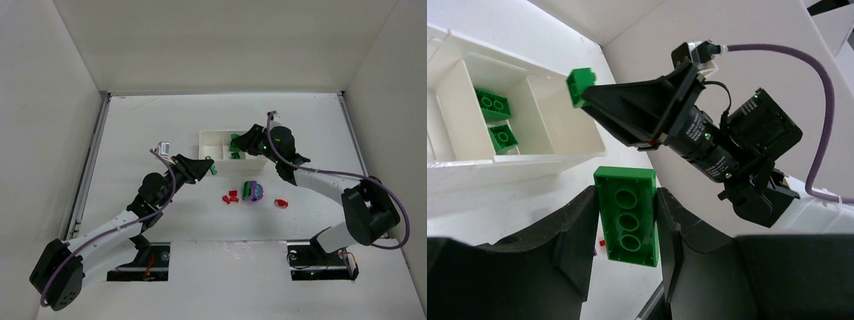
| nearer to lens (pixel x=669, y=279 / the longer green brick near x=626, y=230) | Pixel x=669, y=279 |
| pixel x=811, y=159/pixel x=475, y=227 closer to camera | Pixel x=475, y=227 |
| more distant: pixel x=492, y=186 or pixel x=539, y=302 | Pixel x=492, y=186 |
